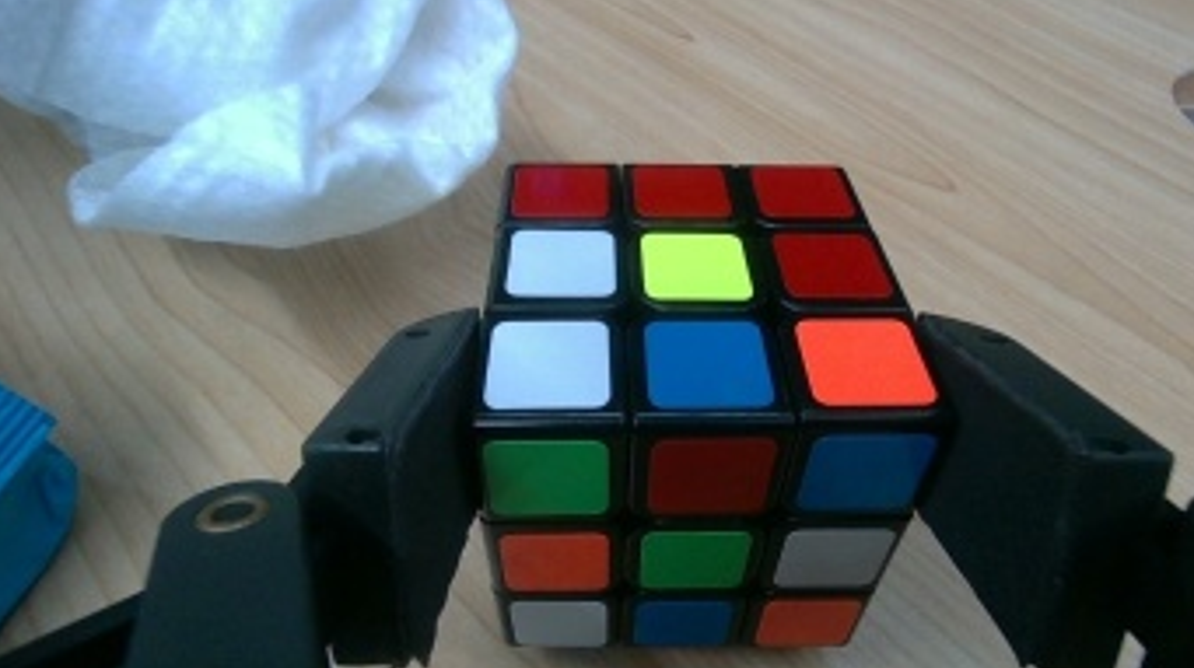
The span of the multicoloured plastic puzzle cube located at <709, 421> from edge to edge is 47 mm.
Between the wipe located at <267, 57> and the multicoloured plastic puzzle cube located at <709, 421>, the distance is 92 mm.
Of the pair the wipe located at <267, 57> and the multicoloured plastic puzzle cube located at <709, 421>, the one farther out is the wipe.
